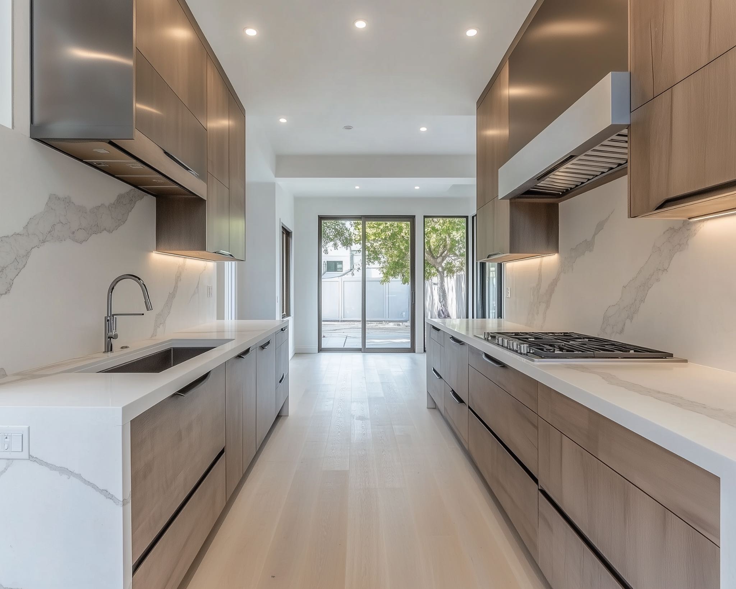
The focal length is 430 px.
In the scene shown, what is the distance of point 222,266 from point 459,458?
10.3 feet

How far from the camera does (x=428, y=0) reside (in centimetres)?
220

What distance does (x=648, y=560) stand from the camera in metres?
0.97

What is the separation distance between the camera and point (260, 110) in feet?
11.8

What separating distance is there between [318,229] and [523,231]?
4.72 meters

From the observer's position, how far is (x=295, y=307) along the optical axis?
23.2 feet

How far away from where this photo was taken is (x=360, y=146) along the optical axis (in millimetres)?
5168

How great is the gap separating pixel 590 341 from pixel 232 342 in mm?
1791

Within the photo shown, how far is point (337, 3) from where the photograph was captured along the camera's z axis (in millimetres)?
2229

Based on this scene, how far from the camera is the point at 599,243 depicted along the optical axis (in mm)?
2258

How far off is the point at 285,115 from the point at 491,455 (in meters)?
3.09

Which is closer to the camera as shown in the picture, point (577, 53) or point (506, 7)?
point (577, 53)

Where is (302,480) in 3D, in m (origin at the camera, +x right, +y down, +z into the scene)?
(-0.38, 1.06, 2.46)

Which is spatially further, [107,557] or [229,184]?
[229,184]

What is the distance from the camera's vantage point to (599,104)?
146cm

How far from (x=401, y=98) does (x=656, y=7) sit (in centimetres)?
218

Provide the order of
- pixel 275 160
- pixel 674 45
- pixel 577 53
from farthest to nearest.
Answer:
pixel 275 160
pixel 577 53
pixel 674 45

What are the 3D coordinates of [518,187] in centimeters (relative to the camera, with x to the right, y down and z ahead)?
(78, -56, 223)

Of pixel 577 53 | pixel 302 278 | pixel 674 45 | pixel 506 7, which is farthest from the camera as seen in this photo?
pixel 302 278

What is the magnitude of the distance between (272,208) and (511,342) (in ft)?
13.7

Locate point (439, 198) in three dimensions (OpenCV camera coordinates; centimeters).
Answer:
(118, -157, 705)

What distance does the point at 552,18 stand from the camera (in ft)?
6.81

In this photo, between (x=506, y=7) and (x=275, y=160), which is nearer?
(x=506, y=7)
